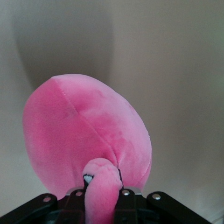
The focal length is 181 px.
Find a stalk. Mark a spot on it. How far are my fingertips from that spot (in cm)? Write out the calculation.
Where the fingertips would meet: pixel (105, 178), depth ≈ 16.4 cm
Stalk: pixel (103, 186), depth ≈ 11.0 cm
Ahead = object depth − fingertip depth = 11.0 − 16.4 = -5.4 cm
Right of the fingertips ≈ 0.2 cm
Down from the fingertips ≈ -1.4 cm
Total distance = √(ahead² + right² + down²) = √((-5.4)² + 0.2² + (-1.4)²) = 5.6 cm
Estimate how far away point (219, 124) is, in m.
0.58
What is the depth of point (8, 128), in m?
0.31
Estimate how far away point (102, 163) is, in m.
0.13
